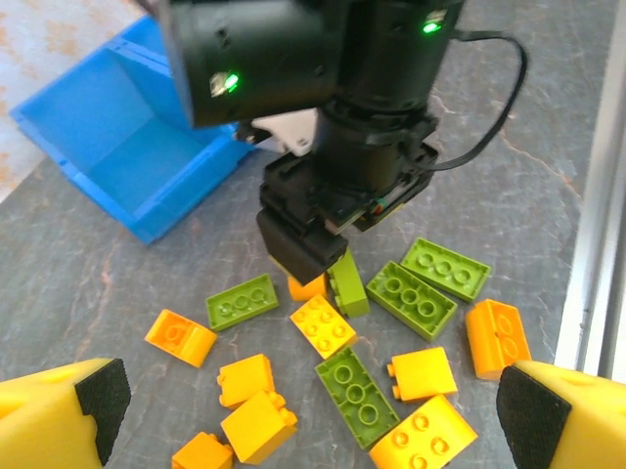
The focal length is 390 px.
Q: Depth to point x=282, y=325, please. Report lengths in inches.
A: Roughly 13.3in from the viewpoint.
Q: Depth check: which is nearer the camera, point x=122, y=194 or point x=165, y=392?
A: Point x=165, y=392 sits closer.
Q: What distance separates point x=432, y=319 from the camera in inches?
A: Maybe 11.7in.
